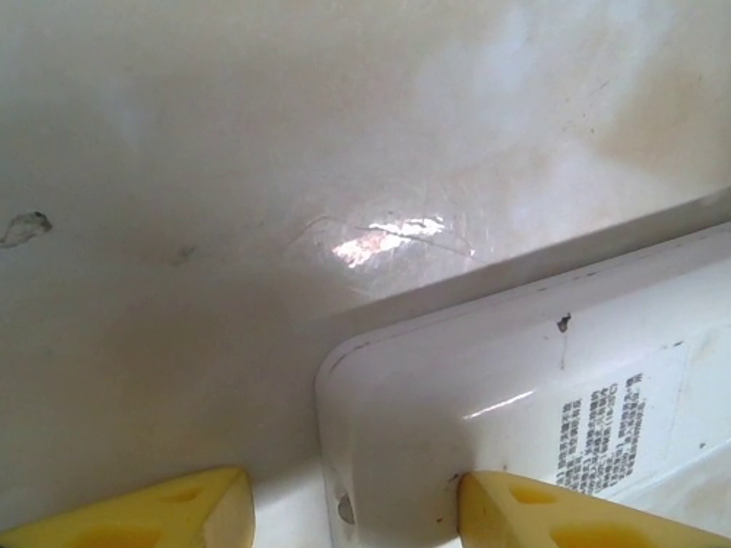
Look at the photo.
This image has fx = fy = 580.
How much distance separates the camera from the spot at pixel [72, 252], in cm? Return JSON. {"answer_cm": 6.4}
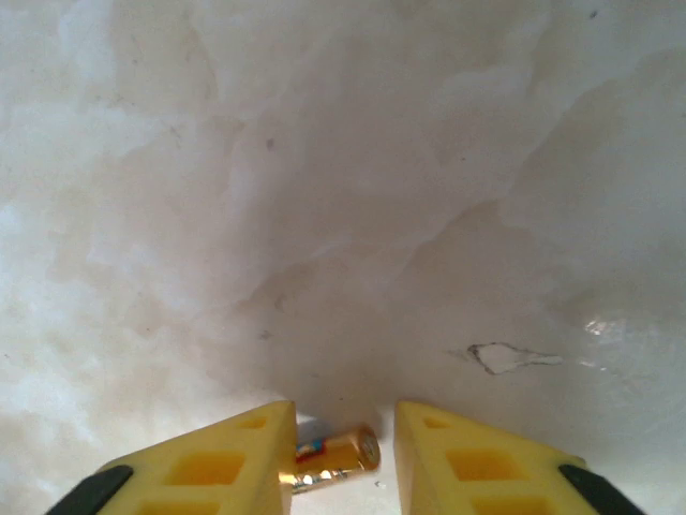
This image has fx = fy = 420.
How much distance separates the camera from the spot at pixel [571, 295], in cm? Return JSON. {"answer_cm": 7.5}
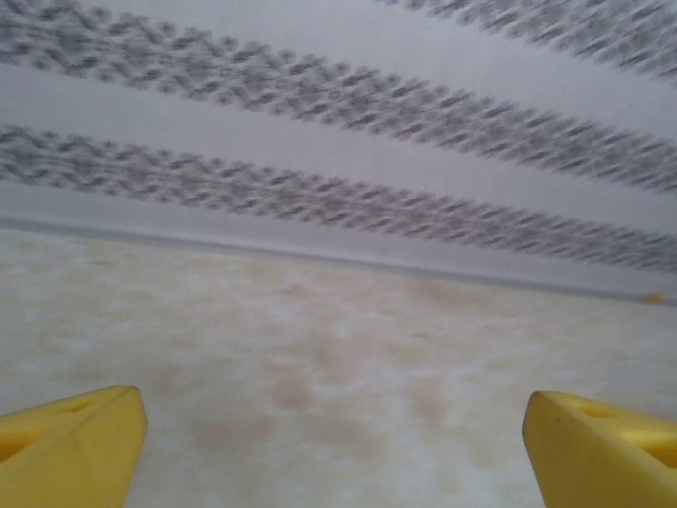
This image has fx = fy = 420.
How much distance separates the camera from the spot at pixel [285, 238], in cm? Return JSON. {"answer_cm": 56.5}
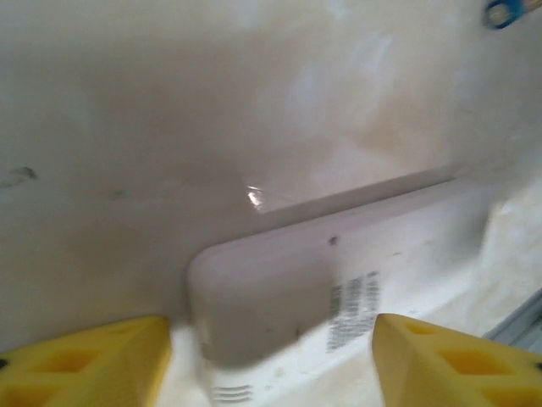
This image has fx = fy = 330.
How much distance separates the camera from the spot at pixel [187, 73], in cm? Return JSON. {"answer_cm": 7.4}
